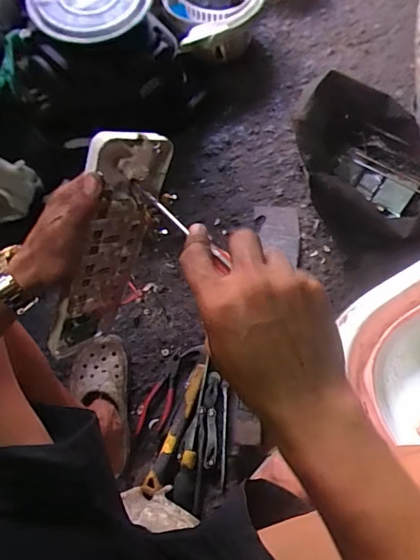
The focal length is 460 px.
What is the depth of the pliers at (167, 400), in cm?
87.5
